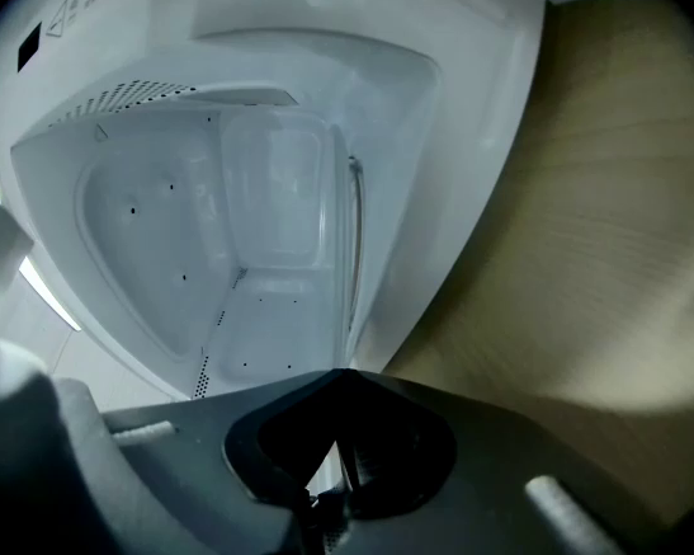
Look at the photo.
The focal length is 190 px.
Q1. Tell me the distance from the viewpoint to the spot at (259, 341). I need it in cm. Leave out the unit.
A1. 29.0

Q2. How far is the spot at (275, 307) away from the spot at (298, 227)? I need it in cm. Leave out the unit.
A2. 16.2

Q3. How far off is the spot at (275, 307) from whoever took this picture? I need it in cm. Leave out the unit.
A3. 34.7

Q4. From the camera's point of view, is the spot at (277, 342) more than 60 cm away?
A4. no

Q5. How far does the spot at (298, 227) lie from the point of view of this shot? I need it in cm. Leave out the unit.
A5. 36.8

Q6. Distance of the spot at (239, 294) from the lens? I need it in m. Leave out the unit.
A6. 0.342

